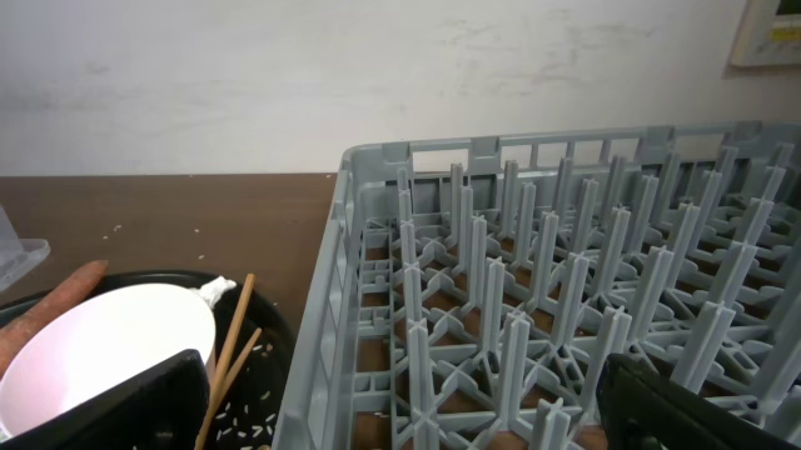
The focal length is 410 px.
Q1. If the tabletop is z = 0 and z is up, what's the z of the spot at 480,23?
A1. 20.8 cm

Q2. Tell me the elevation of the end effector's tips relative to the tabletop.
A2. 17.7 cm

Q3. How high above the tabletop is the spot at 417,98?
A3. 11.3 cm

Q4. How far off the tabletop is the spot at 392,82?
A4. 13.6 cm

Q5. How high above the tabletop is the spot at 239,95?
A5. 12.6 cm

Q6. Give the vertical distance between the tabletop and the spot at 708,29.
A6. 18.8 cm

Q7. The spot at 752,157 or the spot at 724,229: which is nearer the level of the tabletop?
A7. The spot at 724,229

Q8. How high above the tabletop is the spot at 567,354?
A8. 2.3 cm

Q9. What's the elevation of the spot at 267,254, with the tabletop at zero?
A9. 0.0 cm

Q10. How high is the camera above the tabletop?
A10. 25.5 cm

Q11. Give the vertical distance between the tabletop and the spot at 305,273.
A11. 0.0 cm

